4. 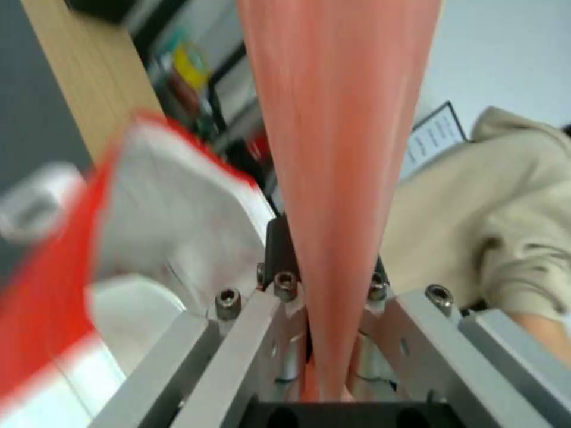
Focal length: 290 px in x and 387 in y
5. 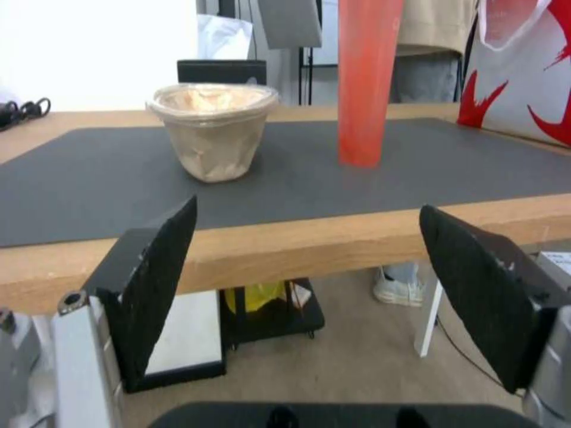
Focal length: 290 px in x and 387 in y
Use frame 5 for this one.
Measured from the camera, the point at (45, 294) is 19.2cm away.
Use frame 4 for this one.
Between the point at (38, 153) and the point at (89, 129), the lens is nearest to the point at (38, 153).
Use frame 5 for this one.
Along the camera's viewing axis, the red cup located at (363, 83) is 33.0cm out.
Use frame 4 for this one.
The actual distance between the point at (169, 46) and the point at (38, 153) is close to 64.6cm.
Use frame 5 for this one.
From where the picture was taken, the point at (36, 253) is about 21.1cm away.
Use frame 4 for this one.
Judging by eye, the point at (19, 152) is 40.0cm from the camera.
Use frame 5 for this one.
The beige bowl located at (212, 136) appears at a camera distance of 27.2cm.
